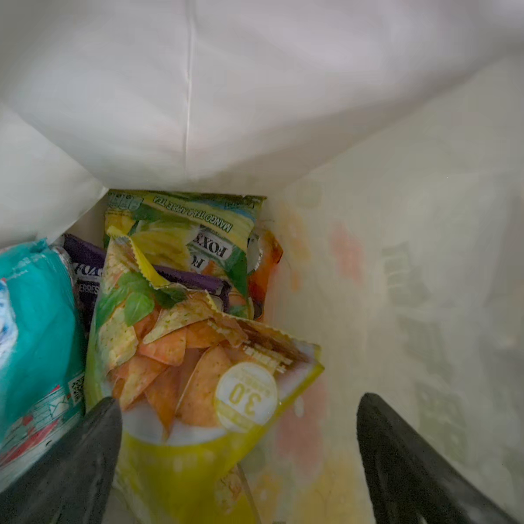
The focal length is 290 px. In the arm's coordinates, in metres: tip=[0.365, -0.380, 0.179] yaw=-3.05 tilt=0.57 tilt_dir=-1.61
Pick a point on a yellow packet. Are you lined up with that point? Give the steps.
Yellow packet: pixel (204, 374)
Going straight down, the gripper lands at: (238, 417)
Offset right in the picture ≈ -0.011 m
Offset up in the picture ≈ 0.012 m
Picture right, in the arm's axes = (cos(yaw), sin(yaw)) = (cos(-3.05), sin(-3.05)) = (-0.996, -0.091)
Picture up, in the arm's axes = (-sin(yaw), cos(yaw)) = (0.091, -0.996)
Move = offset right × picture right + offset up × picture up = -0.011 × (-0.996, -0.091) + 0.012 × (0.091, -0.996) = (0.012, -0.011) m
Goal = tip + move = (0.365, -0.380) + (0.012, -0.011) = (0.377, -0.391) m
Distance to move = √(0.012² + (-0.011)²) = 0.016 m
Lined up (within 0.02 m)? 0.016 < 0.02, so yes
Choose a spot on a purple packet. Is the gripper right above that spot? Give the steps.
Purple packet: pixel (85, 253)
Going straight down, the gripper lands at: (238, 417)
Offset right in the picture ≈ -0.093 m
Offset up in the picture ≈ 0.057 m
Picture right, in the arm's axes = (cos(yaw), sin(yaw)) = (cos(-3.05), sin(-3.05)) = (-0.996, -0.091)
Picture up, in the arm's axes = (-sin(yaw), cos(yaw)) = (0.091, -0.996)
Move = offset right × picture right + offset up × picture up = -0.093 × (-0.996, -0.091) + 0.057 × (0.091, -0.996) = (0.098, -0.048) m
Goal = tip + move = (0.365, -0.380) + (0.098, -0.048) = (0.463, -0.428) m
Distance to move = √(0.098² + (-0.048)²) = 0.109 m
Lined up (within 0.02 m)? 0.109 ≥ 0.02, so no
